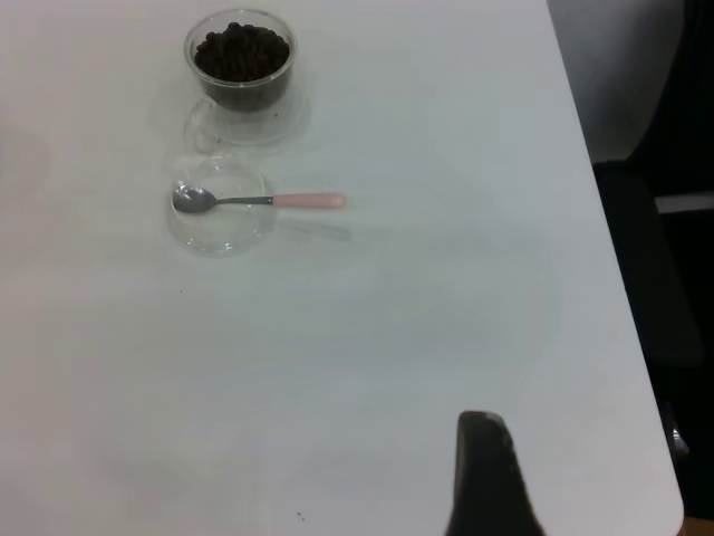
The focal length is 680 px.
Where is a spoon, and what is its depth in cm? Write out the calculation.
Position in the image: (192, 200)
Endpoints: (172, 199), (345, 199)
Apparent size = 345 - 172 = 173 px
True size ≈ 13.7 cm
Depth = focal length × true size / apparent size = 680 × 13.7 / 173 = 53.8 cm
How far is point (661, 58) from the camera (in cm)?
96.7
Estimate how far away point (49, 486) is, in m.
0.438
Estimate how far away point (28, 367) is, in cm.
47.3
